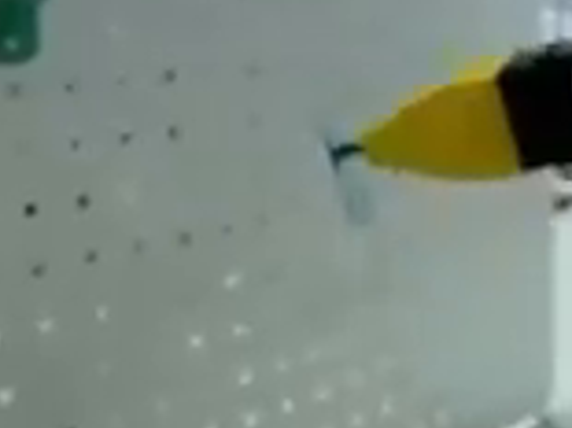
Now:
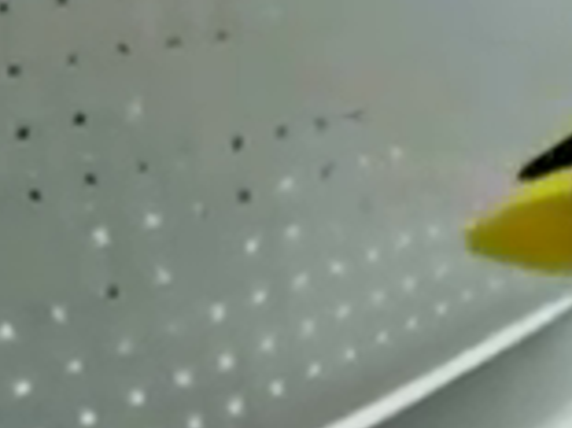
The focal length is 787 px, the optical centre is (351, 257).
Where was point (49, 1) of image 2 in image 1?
[11, 149]
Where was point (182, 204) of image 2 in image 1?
[137, 347]
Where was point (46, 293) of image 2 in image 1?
out of view
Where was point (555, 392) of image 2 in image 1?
out of view
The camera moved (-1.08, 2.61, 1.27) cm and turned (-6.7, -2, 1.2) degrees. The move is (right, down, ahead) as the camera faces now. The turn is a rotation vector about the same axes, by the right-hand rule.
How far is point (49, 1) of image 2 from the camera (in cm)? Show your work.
Match in image 1: (11, 149)
Lens distortion: too large to triangulate
Depth ≈ 29.1 cm
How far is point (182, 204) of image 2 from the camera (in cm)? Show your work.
Match in image 1: (137, 347)
Lens distortion: too large to triangulate
Depth ≈ 35.0 cm
